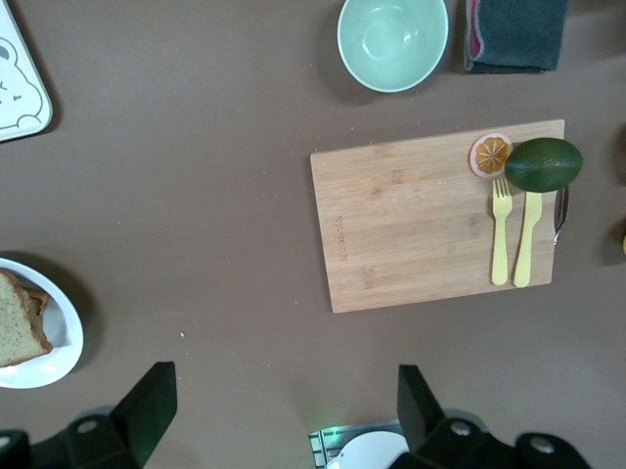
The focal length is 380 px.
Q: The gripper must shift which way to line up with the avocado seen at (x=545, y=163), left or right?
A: right
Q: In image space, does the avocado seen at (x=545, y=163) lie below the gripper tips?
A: no
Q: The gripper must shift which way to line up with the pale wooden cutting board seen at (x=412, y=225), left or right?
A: right
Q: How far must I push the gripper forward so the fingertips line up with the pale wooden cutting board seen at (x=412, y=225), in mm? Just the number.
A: 364
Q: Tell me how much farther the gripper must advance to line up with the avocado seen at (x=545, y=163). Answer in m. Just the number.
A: 0.285
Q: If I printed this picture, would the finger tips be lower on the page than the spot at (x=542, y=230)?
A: yes
